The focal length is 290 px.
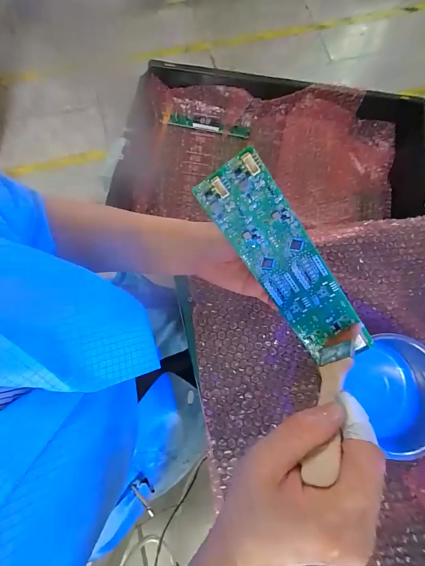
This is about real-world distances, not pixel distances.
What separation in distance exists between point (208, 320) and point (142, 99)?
573 millimetres

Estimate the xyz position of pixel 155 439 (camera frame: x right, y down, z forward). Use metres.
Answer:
(-0.073, 0.202, 0.373)

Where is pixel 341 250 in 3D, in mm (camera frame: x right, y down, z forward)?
(179, -45, 403)

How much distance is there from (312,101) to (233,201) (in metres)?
0.556

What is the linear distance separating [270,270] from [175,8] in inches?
83.93

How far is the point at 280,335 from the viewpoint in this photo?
377 millimetres

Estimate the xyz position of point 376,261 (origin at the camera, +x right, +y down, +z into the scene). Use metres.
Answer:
(0.228, -0.030, 0.404)

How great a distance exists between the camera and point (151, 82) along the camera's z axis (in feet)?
2.116

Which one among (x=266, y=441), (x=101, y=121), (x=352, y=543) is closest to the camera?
(x=352, y=543)

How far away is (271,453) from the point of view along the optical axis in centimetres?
17.2

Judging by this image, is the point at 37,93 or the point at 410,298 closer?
the point at 410,298

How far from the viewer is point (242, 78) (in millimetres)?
602

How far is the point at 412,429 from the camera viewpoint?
318mm

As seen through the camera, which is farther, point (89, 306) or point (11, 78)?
point (11, 78)

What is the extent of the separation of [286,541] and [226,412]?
0.207 m

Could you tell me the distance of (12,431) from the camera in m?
0.166

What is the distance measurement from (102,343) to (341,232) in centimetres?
35.2

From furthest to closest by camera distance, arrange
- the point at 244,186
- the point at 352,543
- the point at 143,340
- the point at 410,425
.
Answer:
1. the point at 410,425
2. the point at 143,340
3. the point at 244,186
4. the point at 352,543

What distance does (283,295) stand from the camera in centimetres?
24.3

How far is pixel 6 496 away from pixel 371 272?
42.8 cm

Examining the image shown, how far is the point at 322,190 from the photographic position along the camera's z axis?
0.618m

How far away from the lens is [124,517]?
1.096 feet
